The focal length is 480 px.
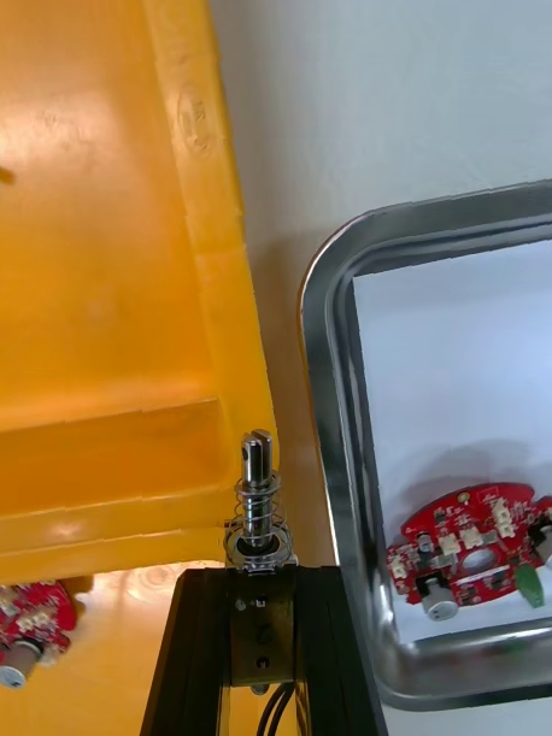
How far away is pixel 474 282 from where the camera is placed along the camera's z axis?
20.8cm

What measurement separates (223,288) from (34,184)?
0.109 metres

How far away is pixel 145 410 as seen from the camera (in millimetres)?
221

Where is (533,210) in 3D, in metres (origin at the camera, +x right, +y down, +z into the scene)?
(0.093, -0.057, 0.170)

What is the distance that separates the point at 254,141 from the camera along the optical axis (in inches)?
7.39

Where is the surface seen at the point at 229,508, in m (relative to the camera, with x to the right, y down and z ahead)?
(-0.016, 0.049, 0.164)

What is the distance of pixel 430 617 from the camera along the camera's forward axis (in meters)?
0.242

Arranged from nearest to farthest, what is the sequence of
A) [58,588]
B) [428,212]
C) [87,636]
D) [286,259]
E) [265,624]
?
[265,624], [428,212], [286,259], [58,588], [87,636]

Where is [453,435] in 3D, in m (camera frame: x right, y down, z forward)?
(0.086, 0.033, 0.232)

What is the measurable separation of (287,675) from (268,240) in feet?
0.513

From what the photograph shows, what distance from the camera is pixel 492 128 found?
190 millimetres

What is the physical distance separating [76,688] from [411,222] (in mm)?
309

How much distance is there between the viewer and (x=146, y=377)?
0.710ft

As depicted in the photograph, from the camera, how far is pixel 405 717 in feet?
0.970

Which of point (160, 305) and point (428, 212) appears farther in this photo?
point (160, 305)

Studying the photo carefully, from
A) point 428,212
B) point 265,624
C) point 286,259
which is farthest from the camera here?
point 286,259

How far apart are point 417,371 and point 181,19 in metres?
0.164

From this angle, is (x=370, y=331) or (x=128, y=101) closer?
(x=128, y=101)

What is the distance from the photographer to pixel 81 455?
0.634 ft

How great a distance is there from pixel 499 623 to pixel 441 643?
0.035 m

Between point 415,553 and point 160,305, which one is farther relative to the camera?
point 415,553

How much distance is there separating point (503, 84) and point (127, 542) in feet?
0.741

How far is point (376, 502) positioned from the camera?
24.2cm
